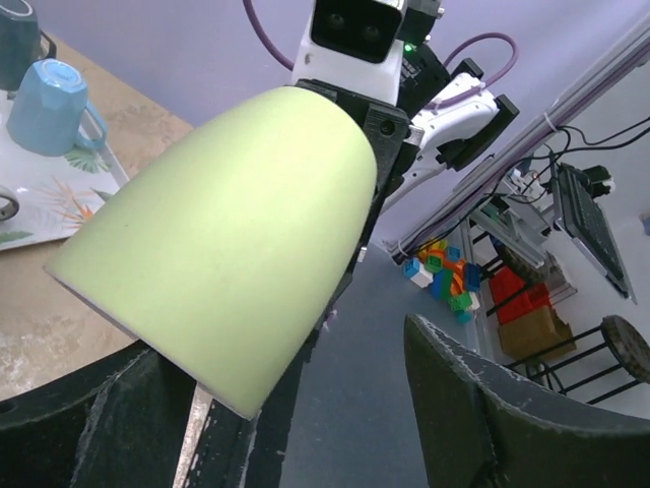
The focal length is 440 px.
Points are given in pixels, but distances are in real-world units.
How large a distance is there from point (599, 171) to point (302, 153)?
1.494 meters

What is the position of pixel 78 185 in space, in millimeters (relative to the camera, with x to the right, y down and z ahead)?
(-346, -82, 611)

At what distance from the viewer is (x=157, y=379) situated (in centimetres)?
10.3

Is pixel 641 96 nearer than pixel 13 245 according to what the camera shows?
No

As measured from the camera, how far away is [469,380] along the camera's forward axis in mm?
85

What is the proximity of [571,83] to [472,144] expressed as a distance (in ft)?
1.141

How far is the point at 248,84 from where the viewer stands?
0.805m

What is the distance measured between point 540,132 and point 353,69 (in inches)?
26.33

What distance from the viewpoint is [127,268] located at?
107mm

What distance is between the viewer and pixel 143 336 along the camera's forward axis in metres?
0.103

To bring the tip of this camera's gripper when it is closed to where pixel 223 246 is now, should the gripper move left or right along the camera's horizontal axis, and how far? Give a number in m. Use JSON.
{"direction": "left", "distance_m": 0.018}

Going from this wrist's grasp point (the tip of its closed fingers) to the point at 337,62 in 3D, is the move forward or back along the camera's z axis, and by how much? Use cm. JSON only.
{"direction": "forward", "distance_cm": 8.1}

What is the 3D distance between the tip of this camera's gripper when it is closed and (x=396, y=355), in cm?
68.8

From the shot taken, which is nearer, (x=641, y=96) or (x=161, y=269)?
(x=161, y=269)

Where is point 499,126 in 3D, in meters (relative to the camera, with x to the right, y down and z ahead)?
(0.210, -0.141, 0.525)

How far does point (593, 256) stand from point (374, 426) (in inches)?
17.17

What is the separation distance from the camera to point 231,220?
4.60 inches

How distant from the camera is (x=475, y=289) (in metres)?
1.004

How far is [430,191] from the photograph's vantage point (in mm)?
915

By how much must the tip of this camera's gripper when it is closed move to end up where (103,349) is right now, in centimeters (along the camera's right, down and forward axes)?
(-25.1, 9.7, 35.6)

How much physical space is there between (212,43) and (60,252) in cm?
74.8

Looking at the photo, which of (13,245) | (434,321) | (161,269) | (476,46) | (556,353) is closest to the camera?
(161,269)

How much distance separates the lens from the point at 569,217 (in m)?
0.728

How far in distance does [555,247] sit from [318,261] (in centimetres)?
338.0

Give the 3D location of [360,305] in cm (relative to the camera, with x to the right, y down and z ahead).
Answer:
(6.6, 11.6, 82.2)

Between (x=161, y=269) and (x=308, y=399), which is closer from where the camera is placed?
(x=161, y=269)

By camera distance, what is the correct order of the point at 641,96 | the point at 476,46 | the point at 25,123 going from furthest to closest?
the point at 641,96 → the point at 476,46 → the point at 25,123
